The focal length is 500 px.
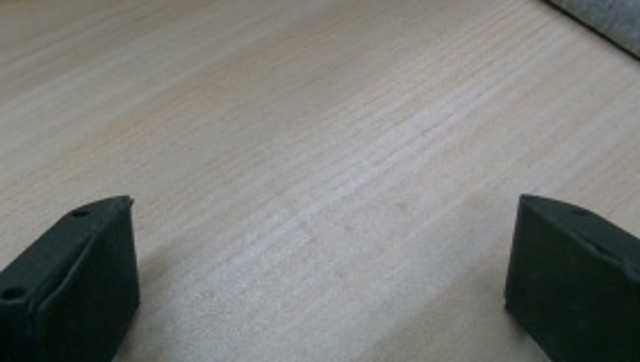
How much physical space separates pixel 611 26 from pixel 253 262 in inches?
4.78

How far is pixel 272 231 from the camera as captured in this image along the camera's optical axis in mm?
111

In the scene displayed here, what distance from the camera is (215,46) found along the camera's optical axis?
136mm

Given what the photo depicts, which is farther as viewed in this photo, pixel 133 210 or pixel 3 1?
pixel 3 1

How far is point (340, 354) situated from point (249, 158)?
0.050m

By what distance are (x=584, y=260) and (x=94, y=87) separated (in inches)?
4.53

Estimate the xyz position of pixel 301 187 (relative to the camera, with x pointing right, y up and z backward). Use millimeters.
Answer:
(-5, -2, -117)

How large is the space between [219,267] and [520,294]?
2.33 inches

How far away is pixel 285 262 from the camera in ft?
0.352

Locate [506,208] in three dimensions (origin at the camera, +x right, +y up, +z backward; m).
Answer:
(0.044, -0.007, -0.120)

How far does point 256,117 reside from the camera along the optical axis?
0.125 metres

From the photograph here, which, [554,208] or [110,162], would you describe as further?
[110,162]

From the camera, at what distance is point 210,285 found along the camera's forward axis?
0.103 metres

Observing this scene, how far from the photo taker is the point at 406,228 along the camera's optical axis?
114 mm

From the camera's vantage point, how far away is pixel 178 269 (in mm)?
104

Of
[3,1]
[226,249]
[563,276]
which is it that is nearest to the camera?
[563,276]

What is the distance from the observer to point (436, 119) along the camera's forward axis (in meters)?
0.131

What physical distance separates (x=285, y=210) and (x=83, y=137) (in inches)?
2.09

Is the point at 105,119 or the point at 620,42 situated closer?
the point at 105,119

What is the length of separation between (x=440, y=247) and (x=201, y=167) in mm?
58

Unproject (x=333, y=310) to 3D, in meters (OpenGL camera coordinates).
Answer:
(0.003, -0.027, -0.103)

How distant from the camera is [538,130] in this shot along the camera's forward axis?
132 mm

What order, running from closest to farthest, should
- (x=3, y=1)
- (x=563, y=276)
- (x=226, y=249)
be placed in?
1. (x=563, y=276)
2. (x=226, y=249)
3. (x=3, y=1)
